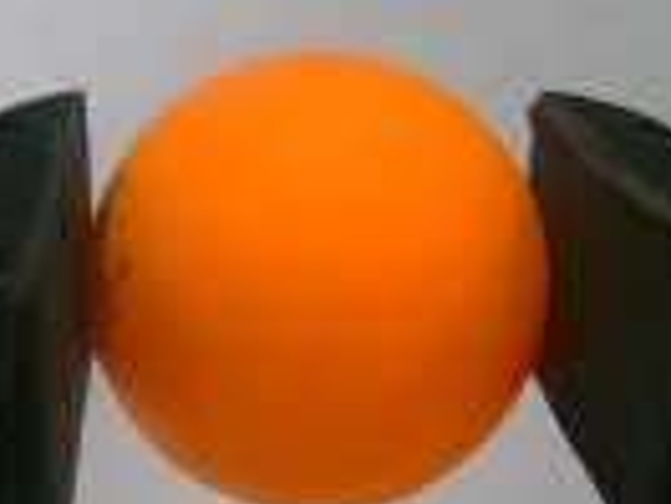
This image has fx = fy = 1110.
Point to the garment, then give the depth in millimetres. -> garment not visible
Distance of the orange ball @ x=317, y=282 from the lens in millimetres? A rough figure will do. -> 75
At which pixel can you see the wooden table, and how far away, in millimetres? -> not found
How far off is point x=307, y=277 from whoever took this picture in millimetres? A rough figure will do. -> 75
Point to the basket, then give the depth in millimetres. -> not visible
